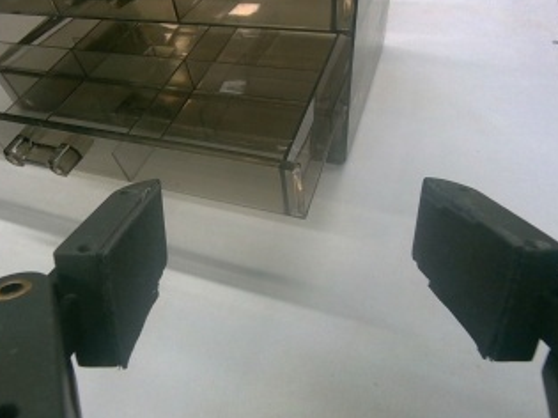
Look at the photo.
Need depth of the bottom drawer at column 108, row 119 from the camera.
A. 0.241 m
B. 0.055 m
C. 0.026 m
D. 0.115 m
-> A
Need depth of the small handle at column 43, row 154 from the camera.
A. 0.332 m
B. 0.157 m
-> B
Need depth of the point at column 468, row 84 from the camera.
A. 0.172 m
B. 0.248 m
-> B
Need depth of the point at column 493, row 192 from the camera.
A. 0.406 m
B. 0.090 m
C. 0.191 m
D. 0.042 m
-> C
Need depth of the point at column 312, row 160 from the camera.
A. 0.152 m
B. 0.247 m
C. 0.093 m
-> A
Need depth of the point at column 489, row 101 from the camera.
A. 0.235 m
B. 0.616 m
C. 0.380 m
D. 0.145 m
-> A
